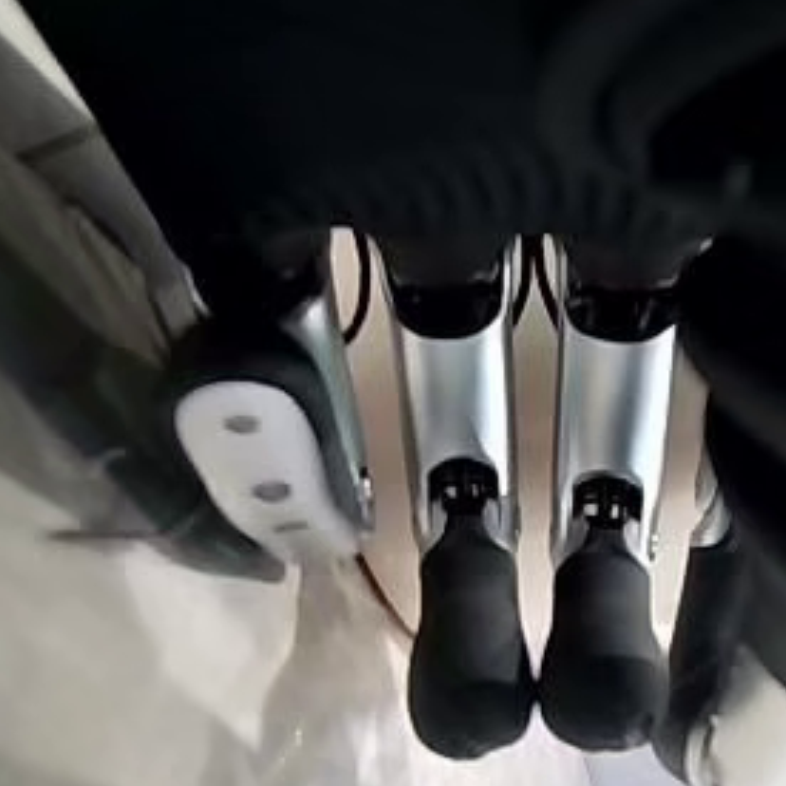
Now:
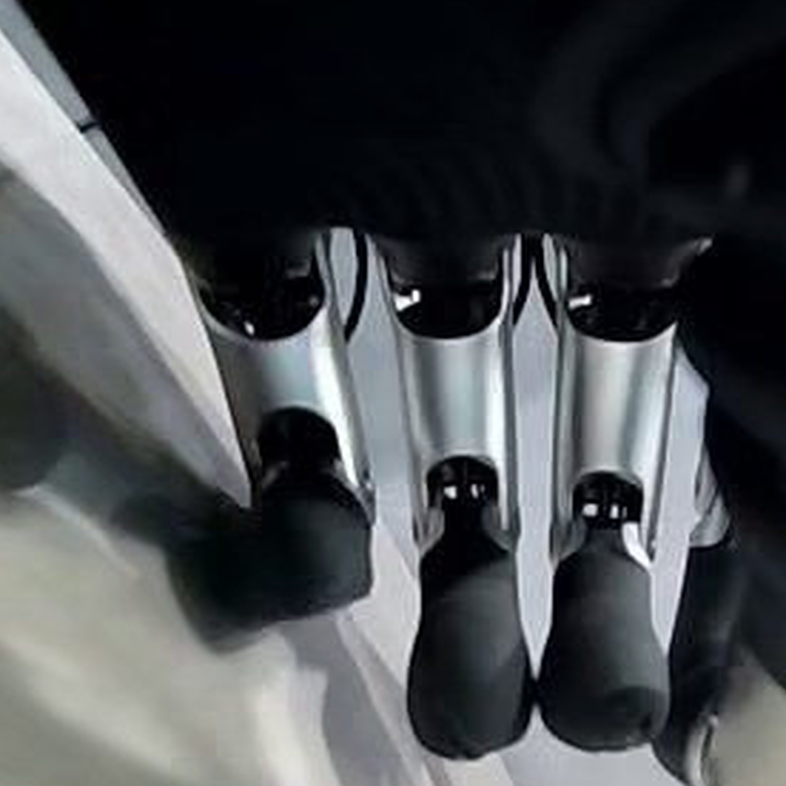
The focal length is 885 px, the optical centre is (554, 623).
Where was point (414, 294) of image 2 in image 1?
on the gripper
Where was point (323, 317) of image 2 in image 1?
on the gripper
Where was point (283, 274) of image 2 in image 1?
on the gripper
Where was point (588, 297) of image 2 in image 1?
on the gripper
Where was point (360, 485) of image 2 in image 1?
on the gripper
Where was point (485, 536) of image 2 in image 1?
on the gripper
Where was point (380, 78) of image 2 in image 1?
on the gripper
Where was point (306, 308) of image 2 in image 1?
on the gripper
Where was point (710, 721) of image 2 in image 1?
on the gripper
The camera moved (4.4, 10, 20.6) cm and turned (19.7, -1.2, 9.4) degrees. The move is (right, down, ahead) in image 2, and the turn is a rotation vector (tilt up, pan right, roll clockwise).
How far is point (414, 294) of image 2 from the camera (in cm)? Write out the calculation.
Same point in image 1: it moves with the camera, so can't triangulate
Estimated depth ≈ 12.1 cm
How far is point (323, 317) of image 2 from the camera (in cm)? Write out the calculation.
Same point in image 1: it moves with the camera, so can't triangulate
Estimated depth ≈ 12.0 cm
